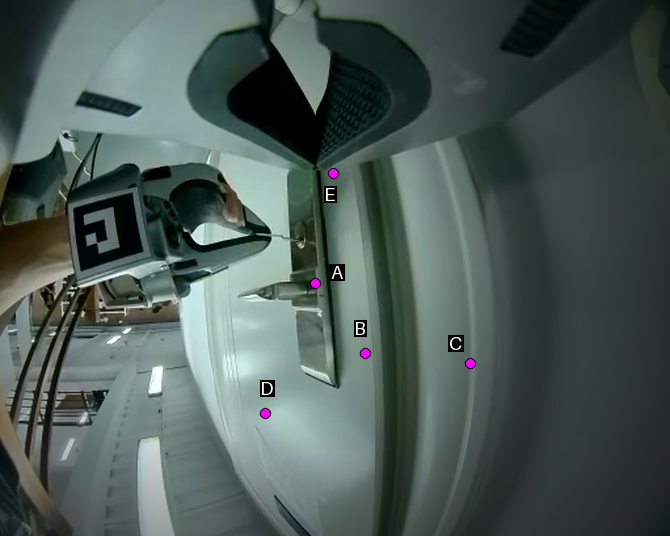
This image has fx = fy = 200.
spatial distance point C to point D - 48 centimetres.
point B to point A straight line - 10 centimetres.
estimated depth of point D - 41 centimetres.
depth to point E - 23 centimetres.
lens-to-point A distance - 24 centimetres.
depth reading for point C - 14 centimetres.
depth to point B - 20 centimetres.
